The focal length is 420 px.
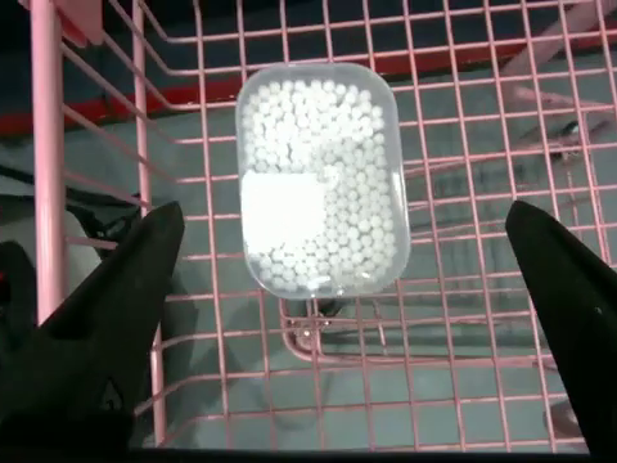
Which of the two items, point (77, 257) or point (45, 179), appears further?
point (77, 257)

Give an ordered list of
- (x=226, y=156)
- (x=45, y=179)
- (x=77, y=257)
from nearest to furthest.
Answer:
(x=45, y=179), (x=77, y=257), (x=226, y=156)

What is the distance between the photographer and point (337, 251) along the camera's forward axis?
158 mm

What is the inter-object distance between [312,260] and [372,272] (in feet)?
0.074

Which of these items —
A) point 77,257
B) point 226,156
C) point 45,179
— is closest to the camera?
point 45,179

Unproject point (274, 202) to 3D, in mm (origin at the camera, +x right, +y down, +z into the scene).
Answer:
(-13, -11, 160)

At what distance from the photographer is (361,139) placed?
0.531 feet

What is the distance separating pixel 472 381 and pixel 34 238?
784mm

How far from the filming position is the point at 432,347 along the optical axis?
77.8cm

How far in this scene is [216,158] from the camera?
857 millimetres

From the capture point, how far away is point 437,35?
74.1 cm

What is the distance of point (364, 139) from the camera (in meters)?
0.162

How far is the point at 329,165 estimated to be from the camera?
16.2 cm

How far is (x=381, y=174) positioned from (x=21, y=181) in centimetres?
95.6

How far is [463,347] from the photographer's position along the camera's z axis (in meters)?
0.790

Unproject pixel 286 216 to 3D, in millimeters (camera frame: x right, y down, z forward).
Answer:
(-9, -5, 160)

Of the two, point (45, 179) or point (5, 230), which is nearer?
point (45, 179)

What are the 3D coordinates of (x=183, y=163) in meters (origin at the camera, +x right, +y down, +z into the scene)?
(-0.263, -0.140, 0.873)

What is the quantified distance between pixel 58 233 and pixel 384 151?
11.6 cm

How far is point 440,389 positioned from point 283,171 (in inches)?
28.92

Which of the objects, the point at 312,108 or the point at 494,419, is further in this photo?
the point at 494,419

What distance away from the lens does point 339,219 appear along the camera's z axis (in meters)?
0.159

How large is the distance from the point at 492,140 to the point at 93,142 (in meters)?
0.825
